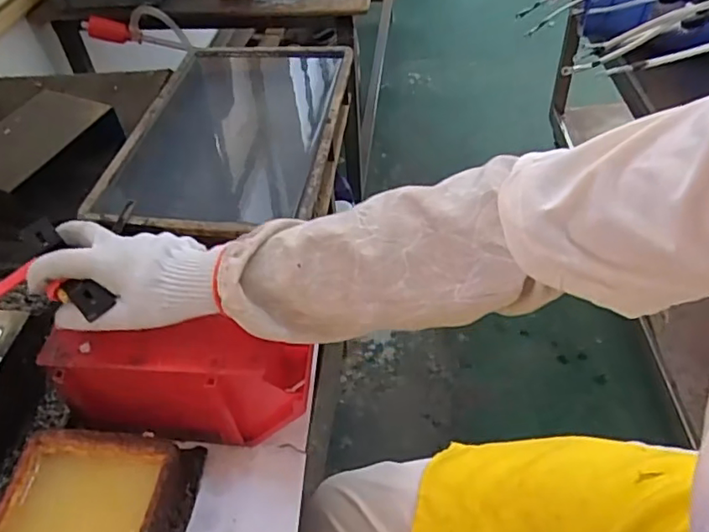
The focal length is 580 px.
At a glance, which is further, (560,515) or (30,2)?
(30,2)

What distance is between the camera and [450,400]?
146.7cm

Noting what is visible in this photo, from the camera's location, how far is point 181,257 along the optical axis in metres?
0.469

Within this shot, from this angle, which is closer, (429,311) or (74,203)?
(429,311)

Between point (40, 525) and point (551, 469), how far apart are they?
436 millimetres

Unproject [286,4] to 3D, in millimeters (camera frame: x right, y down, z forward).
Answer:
(-161, -619, 1309)

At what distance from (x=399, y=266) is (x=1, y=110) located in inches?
37.24

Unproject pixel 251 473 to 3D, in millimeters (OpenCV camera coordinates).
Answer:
(-93, 185, 531)

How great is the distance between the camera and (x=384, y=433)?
4.638 feet

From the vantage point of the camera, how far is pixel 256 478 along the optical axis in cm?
52.8

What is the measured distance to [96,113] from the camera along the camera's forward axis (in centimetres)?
82.8

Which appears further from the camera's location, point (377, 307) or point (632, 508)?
point (632, 508)

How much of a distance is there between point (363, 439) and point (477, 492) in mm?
875

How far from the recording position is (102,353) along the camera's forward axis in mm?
500

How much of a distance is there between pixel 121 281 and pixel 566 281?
0.323 meters

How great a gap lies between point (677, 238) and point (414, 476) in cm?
39.8

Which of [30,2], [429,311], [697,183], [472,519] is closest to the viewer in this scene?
[697,183]

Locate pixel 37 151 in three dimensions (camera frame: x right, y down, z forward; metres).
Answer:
(-0.454, -0.164, 0.792)

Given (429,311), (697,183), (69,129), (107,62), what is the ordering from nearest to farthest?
1. (697,183)
2. (429,311)
3. (69,129)
4. (107,62)

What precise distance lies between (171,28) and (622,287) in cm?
130.5

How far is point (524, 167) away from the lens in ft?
1.130

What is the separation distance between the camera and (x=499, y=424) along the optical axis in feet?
4.807

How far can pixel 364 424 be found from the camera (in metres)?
1.426
